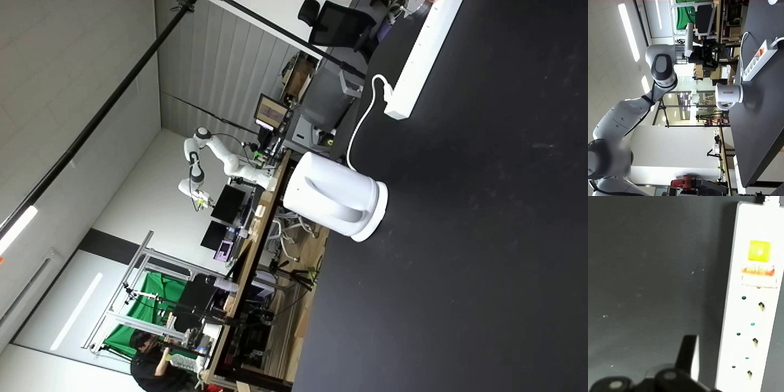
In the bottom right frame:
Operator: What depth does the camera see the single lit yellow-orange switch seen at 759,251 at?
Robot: 27.9 centimeters
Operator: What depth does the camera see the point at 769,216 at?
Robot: 27.6 centimeters
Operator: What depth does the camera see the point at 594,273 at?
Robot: 33.9 centimeters
